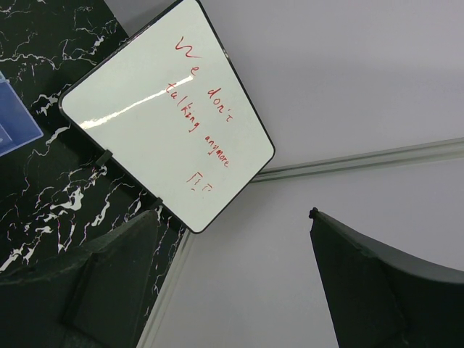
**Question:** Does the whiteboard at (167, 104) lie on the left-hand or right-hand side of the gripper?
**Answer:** left

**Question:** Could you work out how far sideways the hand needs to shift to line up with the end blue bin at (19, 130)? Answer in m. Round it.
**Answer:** 0.28 metres to the left

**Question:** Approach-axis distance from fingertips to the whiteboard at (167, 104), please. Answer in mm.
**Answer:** about 360 millimetres

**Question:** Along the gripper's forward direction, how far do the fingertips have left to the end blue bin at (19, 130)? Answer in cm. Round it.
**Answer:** about 21 centimetres

